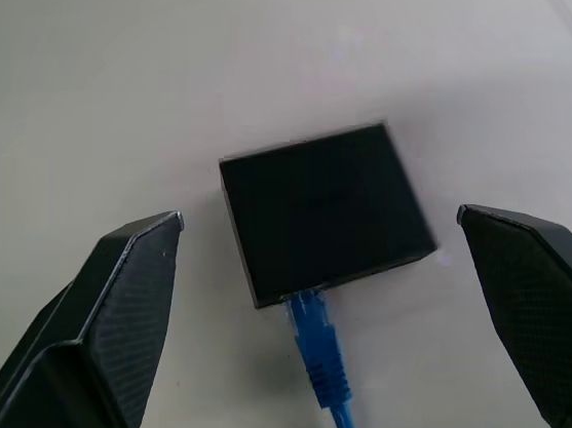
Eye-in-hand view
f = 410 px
[request] Check whether the width of the small black box is under 2.5 cm.
[reply] no
